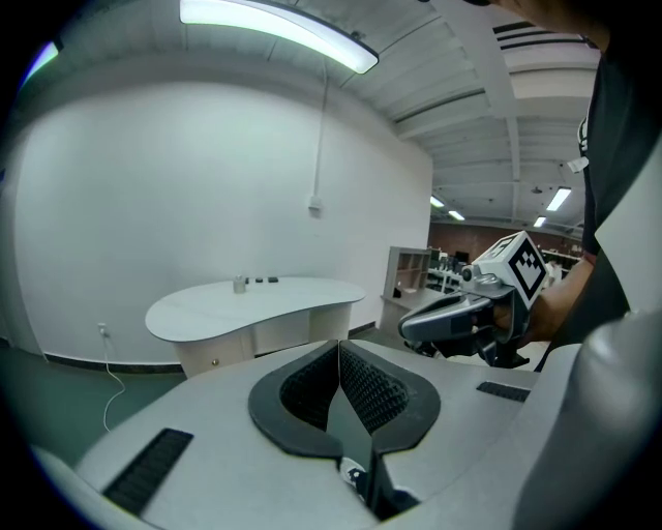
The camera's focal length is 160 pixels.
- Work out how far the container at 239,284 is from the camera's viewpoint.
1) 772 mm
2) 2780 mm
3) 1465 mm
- 1)
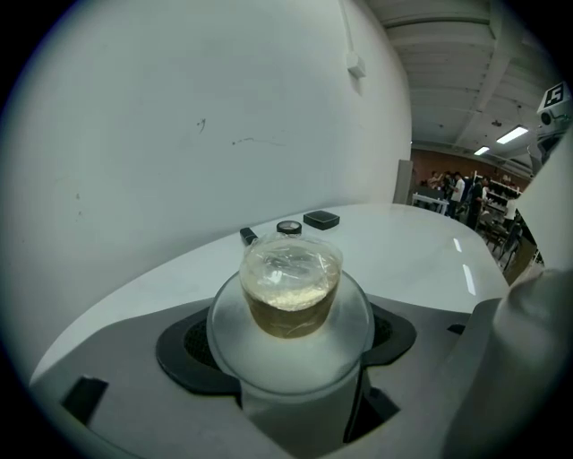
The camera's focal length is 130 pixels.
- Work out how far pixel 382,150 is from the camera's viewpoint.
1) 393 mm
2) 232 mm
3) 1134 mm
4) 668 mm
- 4)
